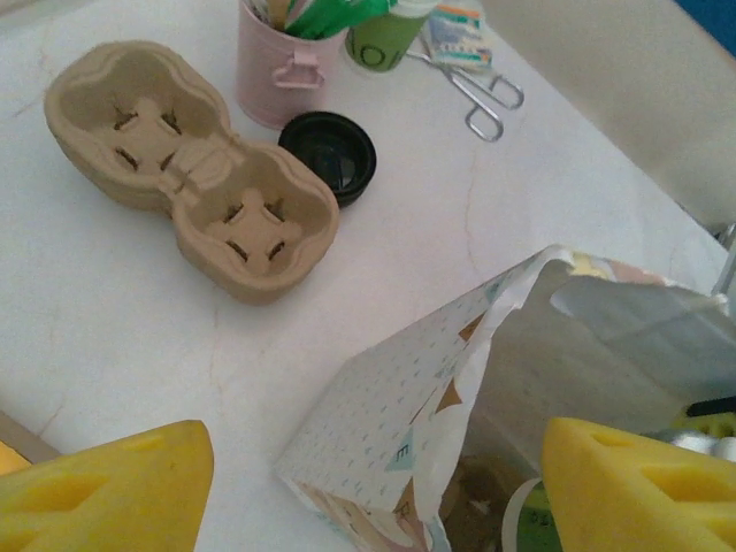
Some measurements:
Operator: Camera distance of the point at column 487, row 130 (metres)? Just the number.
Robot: 0.533
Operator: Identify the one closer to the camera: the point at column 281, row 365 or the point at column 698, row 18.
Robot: point at column 281, row 365
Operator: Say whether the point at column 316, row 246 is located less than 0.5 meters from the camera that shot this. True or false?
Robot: True.
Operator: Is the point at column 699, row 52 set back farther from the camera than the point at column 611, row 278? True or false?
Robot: True.
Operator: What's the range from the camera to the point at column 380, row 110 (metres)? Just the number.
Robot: 0.494
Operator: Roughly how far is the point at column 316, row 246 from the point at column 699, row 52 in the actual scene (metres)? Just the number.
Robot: 0.530
